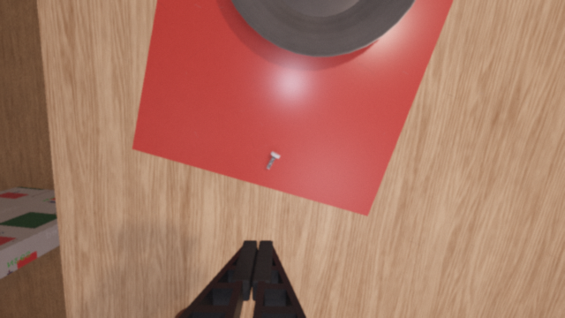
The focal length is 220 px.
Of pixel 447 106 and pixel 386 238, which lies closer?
pixel 447 106

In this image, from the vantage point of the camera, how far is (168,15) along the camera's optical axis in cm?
25.3

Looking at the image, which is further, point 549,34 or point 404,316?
point 404,316

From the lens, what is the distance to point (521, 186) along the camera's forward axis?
0.953 feet

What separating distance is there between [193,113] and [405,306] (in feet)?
1.34

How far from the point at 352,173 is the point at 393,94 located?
0.11 metres

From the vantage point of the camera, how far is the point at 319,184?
0.952ft

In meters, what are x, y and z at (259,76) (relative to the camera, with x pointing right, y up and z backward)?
(-0.027, 0.100, -0.265)

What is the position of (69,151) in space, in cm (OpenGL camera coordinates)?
(-27.8, 1.0, -28.4)

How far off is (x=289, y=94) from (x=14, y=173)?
5.803 ft

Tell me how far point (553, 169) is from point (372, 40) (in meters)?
0.30

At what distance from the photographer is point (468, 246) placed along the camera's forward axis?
30.7 cm

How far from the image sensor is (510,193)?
292mm

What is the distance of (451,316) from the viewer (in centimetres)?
32.9

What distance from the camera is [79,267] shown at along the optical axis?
1.038ft

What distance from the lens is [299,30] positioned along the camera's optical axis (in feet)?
0.80

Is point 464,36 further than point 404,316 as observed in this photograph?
No
